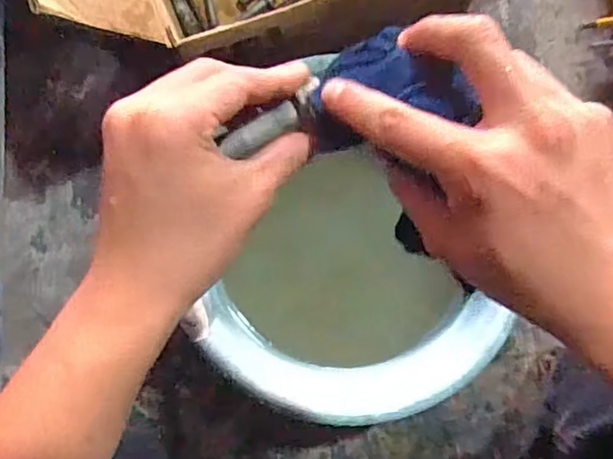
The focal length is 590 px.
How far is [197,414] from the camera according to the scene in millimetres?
767

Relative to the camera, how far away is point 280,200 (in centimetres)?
79.5

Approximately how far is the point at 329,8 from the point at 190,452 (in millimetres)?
561

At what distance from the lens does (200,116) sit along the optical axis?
0.238 m

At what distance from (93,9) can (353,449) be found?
59.5 centimetres

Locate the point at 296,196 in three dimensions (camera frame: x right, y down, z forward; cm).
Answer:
(-1.3, -4.5, 79.3)

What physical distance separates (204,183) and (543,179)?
0.133m

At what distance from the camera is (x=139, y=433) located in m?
0.745

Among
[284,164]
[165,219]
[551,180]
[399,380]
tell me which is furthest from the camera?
[399,380]

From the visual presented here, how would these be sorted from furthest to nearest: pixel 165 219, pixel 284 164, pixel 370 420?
pixel 370 420 → pixel 284 164 → pixel 165 219

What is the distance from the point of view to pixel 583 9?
82.3 centimetres

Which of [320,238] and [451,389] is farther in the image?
[320,238]

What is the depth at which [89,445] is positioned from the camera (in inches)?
9.80

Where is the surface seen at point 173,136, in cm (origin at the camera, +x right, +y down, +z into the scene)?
(-5.3, -3.7, 23.4)

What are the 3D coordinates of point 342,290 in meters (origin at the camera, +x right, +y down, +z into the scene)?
(0.049, 0.082, 0.813)

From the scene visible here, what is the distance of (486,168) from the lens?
0.707ft

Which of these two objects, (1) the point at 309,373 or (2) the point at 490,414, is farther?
(2) the point at 490,414

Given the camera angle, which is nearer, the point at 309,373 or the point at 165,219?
the point at 165,219

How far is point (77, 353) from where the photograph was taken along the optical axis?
24.0 cm

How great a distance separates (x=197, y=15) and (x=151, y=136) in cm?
63.5

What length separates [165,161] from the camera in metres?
0.236

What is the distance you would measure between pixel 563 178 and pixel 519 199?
0.019 meters

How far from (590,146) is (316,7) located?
0.458 meters
